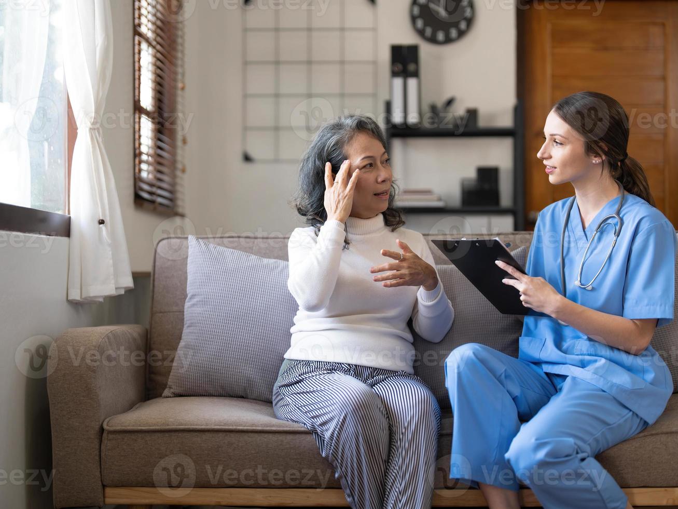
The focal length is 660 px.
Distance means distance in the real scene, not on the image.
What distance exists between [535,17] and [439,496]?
326 cm

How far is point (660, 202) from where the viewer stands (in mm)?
3954

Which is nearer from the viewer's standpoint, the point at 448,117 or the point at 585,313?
the point at 585,313

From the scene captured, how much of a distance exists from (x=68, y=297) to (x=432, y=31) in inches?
108

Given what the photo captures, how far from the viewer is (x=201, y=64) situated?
376 cm

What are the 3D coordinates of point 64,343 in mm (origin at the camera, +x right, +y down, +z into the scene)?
(-628, 204, 1522)

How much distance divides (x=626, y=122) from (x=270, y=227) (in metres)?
2.52

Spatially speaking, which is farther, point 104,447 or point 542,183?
point 542,183

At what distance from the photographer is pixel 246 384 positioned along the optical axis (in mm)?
1794

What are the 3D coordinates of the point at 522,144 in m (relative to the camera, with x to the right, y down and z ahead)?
(1.03, -0.62, 3.68)

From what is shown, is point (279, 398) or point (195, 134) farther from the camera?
point (195, 134)

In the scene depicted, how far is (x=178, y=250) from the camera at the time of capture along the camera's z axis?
2.04 metres

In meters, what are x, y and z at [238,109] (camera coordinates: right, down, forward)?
(-0.59, -0.85, 3.87)

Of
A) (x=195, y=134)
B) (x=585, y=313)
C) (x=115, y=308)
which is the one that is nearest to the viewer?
(x=585, y=313)

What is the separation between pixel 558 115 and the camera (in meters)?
1.59

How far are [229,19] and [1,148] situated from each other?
2.48 metres

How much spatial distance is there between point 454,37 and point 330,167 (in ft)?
8.20

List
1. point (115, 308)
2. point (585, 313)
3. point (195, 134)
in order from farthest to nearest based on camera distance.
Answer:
1. point (195, 134)
2. point (115, 308)
3. point (585, 313)

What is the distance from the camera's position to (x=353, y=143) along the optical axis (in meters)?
1.72

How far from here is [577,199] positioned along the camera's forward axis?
1.65 meters

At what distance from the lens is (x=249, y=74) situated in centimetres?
388

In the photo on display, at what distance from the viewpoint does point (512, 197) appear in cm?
381

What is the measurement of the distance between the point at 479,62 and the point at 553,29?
503 millimetres
